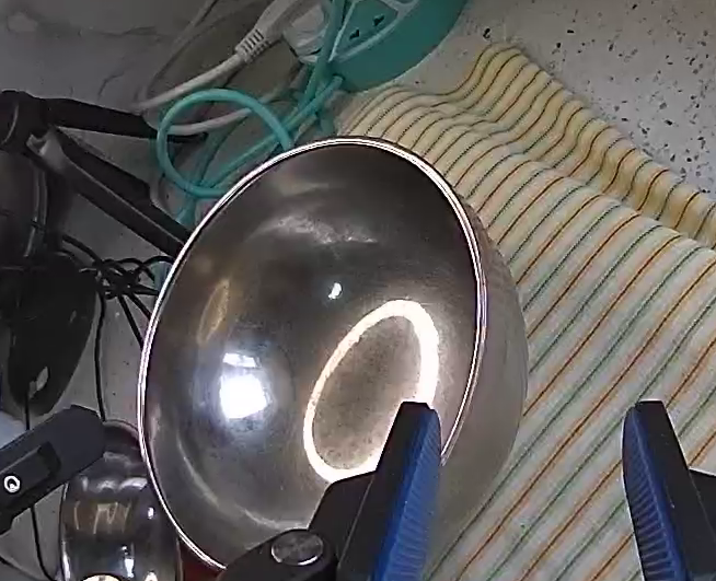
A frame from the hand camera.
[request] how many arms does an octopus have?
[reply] An octopus has eight arms.
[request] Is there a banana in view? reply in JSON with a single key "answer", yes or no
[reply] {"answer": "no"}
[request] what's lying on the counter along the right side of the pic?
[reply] That's a striped cloth.
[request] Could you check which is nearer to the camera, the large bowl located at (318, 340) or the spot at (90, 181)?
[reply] The large bowl located at (318, 340).
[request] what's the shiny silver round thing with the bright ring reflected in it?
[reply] It's a metal bowl.
